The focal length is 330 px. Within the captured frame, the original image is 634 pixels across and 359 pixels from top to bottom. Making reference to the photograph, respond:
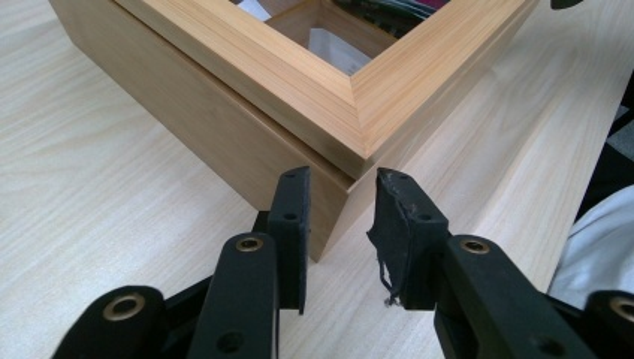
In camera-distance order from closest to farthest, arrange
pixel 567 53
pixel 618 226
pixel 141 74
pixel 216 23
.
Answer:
pixel 216 23 → pixel 141 74 → pixel 618 226 → pixel 567 53

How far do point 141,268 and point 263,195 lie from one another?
6.8 cm

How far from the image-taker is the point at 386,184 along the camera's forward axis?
0.300 ft

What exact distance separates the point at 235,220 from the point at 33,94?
0.15m

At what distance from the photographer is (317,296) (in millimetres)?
158

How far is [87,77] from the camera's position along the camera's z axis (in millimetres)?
211

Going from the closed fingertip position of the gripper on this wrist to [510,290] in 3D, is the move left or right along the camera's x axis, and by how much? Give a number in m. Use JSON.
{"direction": "right", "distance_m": 0.025}

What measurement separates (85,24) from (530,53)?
1.126 ft

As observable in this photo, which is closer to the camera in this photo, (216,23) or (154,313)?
(154,313)

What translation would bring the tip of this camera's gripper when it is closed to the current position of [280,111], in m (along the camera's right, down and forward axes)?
(-0.020, -0.026, -0.024)

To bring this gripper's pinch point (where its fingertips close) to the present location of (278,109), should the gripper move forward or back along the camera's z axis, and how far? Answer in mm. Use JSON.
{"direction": "back", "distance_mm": 24}

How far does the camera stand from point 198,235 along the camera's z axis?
0.17 meters

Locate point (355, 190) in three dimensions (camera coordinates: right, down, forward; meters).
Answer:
(0.011, 0.003, 0.094)

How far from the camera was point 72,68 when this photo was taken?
0.21 m

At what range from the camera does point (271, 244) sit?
69mm

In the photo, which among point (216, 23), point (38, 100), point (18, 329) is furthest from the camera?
point (38, 100)

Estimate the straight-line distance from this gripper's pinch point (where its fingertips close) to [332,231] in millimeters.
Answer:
13

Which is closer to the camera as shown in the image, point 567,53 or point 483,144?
point 483,144

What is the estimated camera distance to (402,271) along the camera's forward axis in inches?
3.14

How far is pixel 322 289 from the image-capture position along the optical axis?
16.0 cm

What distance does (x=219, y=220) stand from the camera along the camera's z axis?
0.17 meters

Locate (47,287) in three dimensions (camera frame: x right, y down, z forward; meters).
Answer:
(-0.121, 0.048, 0.144)

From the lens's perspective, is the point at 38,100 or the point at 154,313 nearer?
the point at 154,313

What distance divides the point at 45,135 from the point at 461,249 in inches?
8.77

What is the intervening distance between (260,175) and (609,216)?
275mm

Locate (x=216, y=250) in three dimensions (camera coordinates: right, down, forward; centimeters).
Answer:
(-5.1, 3.5, 16.2)

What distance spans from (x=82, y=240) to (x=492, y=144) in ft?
0.83
